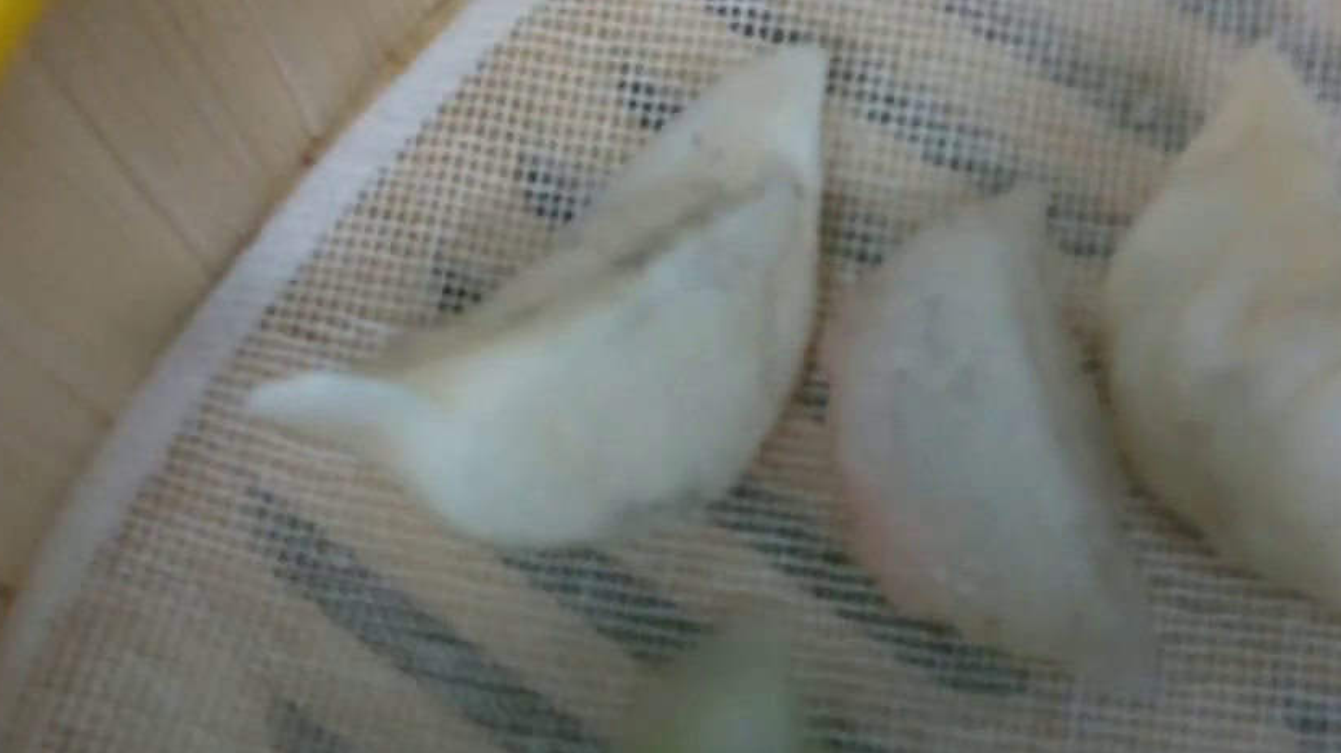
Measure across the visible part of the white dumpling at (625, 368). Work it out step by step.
Real size ≈ 2.5 cm
Endpoints: (548, 252), (711, 498)
Size in pixels = sqrt((711 - 548)^2 + (498 - 252)^2) = 295 px
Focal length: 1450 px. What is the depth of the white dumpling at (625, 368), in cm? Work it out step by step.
Depth = focal length * real size / size in pixels = 1450 * 2.5 / 295 = 12.3 cm
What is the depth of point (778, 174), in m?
0.123
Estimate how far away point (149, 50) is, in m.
0.109
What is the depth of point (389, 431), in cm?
10.9
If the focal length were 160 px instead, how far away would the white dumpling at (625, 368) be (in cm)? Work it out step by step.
Depth = focal length * real size / size in pixels = 160 * 2.5 / 295 = 1.4 cm
